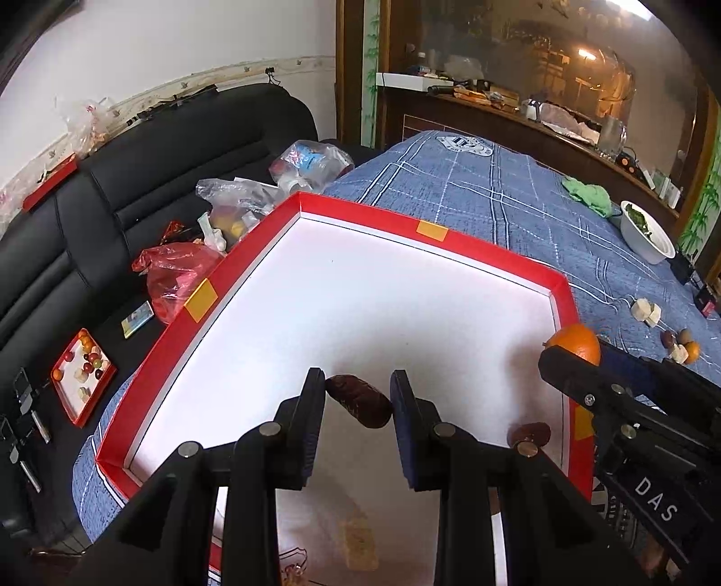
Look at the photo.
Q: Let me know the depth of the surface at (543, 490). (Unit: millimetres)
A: 47 mm
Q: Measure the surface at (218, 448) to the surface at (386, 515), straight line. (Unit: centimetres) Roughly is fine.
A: 8 cm
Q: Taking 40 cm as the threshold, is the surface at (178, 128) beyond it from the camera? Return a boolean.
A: True
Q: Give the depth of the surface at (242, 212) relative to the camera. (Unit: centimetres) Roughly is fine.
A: 62 cm
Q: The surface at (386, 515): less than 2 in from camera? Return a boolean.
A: False
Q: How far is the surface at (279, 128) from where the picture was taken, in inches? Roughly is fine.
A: 33 in
